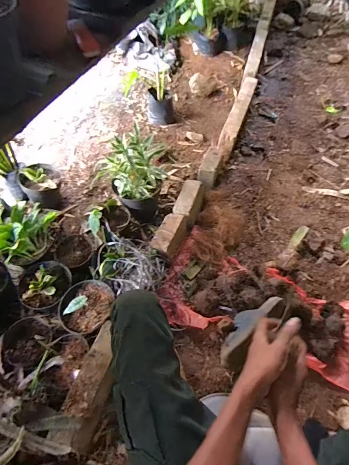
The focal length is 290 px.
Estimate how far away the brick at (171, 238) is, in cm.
115.5
